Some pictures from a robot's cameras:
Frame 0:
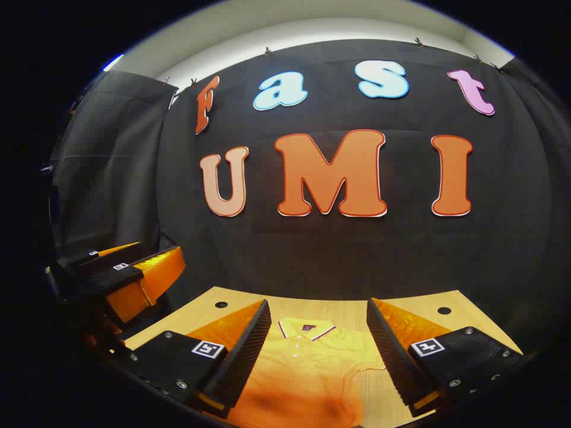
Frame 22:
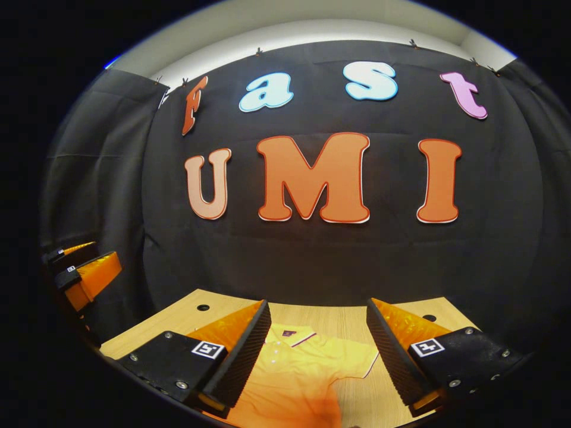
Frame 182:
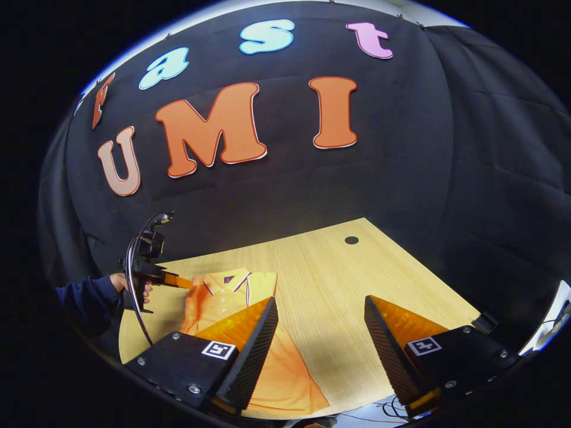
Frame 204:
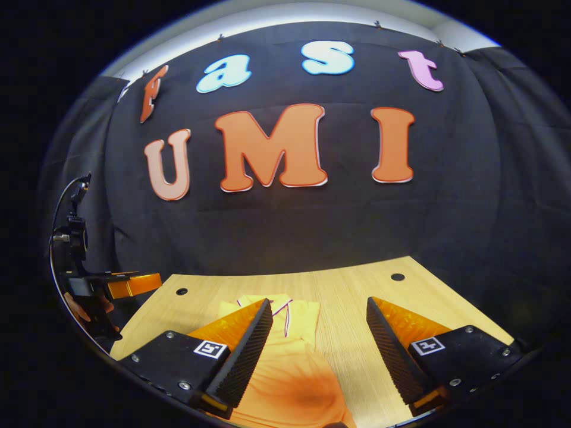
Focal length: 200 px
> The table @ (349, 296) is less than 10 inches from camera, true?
no
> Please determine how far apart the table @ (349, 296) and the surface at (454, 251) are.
As the crow flies, the table @ (349, 296) to the surface at (454, 251) is 20.5 inches.
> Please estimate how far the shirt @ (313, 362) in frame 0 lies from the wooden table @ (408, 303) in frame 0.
The wooden table @ (408, 303) in frame 0 lies at a distance from the shirt @ (313, 362) in frame 0 of about 17.4 inches.
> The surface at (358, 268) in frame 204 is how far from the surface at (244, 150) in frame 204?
In the real scene, the surface at (244, 150) in frame 204 and the surface at (358, 268) in frame 204 are separated by 25.6 inches, point to point.
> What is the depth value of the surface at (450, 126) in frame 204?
Seen from the camera, the surface at (450, 126) in frame 204 lies at a depth of 18.5 inches.
